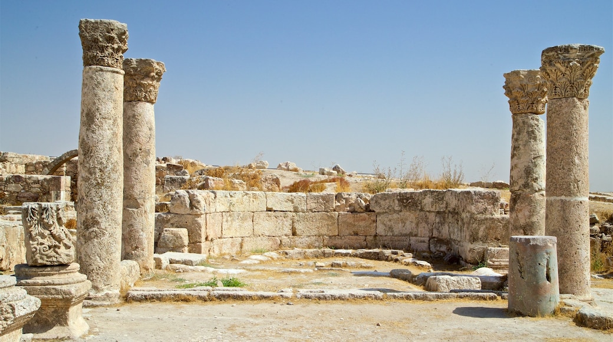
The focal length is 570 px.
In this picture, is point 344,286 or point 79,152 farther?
point 344,286

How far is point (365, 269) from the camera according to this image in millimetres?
12945

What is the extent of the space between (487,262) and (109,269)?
26.4 feet

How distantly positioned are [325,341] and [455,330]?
5.54 ft

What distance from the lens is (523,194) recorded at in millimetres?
10719

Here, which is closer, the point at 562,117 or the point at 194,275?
the point at 562,117

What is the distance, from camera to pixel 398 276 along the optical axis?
11.1 metres

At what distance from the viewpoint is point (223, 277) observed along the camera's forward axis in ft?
35.3

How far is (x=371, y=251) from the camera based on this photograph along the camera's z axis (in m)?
14.7

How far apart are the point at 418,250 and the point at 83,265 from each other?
9593 millimetres

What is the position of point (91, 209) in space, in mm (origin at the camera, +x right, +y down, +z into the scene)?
(-2968, 532, 7824)

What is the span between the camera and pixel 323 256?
14.8 m

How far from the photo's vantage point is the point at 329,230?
53.0ft

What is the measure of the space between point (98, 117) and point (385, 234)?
32.4 ft

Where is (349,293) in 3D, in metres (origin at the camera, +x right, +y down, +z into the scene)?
(0.66, 1.86, 8.62)

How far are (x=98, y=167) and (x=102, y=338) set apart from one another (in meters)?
2.59

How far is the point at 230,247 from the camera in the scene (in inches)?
580

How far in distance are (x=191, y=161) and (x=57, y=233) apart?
18498 millimetres

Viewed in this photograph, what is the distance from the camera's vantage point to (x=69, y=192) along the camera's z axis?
18.2 m

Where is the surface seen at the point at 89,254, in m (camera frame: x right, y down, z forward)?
(-2.98, 1.14, 7.79)

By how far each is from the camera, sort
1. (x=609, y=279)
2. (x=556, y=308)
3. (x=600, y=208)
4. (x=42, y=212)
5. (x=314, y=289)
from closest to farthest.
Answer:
(x=42, y=212) → (x=556, y=308) → (x=314, y=289) → (x=609, y=279) → (x=600, y=208)

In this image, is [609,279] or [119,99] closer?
[119,99]

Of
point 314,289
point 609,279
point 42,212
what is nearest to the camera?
point 42,212
